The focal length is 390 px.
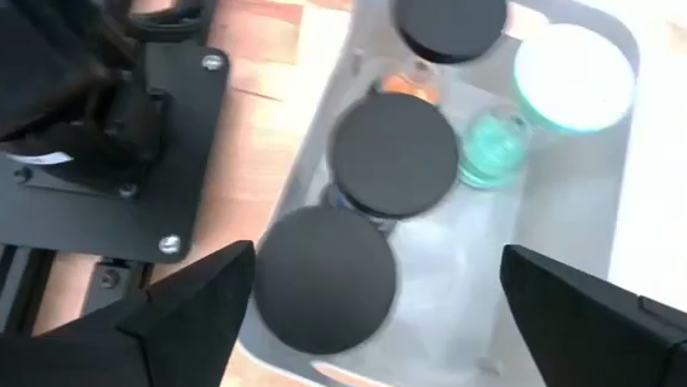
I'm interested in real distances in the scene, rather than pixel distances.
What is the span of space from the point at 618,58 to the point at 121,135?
20.7 centimetres

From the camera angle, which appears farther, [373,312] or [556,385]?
[373,312]

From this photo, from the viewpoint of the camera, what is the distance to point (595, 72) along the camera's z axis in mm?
153

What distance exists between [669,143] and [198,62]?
1.011 ft

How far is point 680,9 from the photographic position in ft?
0.95

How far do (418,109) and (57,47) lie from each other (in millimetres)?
110

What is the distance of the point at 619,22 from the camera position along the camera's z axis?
0.18 m

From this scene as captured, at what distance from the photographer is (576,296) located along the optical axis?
0.08m

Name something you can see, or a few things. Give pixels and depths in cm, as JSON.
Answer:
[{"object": "grey bin", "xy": [578, 222], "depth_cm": 18.2}]

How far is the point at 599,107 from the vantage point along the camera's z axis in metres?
0.15

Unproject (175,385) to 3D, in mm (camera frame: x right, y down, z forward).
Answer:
(-30, 34, 69)

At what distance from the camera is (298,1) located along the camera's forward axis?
0.887 ft

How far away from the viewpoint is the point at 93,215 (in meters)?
0.20

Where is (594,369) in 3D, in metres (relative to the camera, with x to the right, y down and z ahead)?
(0.046, 0.032, 0.072)

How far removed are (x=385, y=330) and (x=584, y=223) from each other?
11.4 centimetres

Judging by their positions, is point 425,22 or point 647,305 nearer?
point 647,305

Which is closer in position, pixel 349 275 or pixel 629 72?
pixel 349 275

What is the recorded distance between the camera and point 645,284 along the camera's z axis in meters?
0.24
